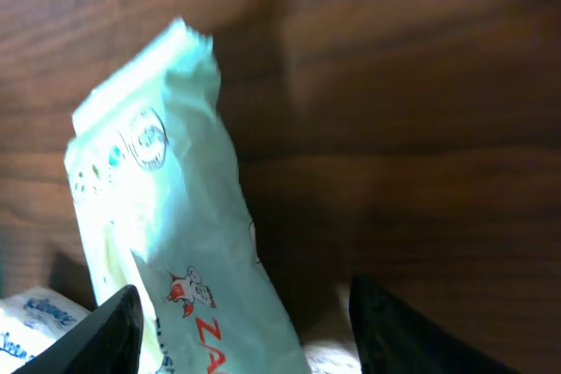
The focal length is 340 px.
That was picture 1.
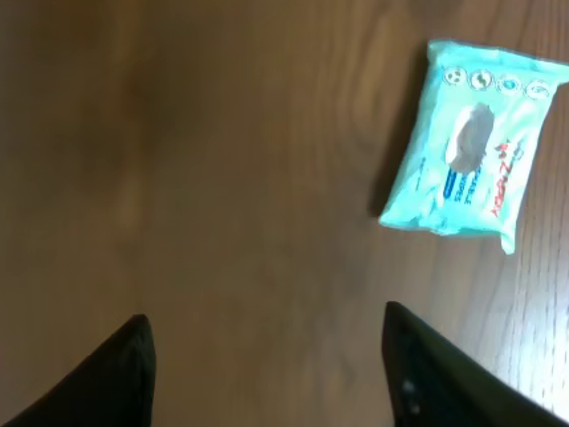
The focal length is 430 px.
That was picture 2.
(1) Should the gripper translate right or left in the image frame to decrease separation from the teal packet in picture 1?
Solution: Left.
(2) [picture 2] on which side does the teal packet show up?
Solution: Right.
